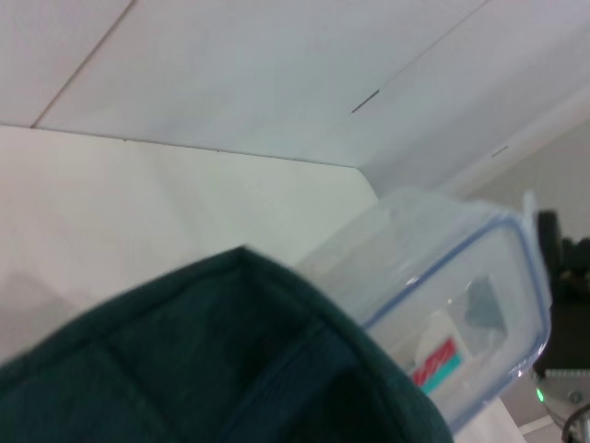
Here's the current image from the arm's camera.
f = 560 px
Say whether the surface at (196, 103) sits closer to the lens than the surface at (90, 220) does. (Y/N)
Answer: N
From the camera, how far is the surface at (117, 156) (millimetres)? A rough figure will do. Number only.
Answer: 488
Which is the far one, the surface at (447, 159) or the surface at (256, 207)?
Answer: surface at (447, 159)
